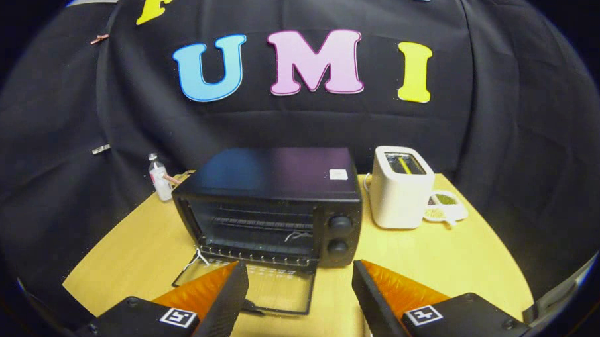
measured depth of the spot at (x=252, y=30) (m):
0.662
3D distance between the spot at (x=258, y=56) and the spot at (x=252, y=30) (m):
0.135
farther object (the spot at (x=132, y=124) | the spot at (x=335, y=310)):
spot at (x=132, y=124)
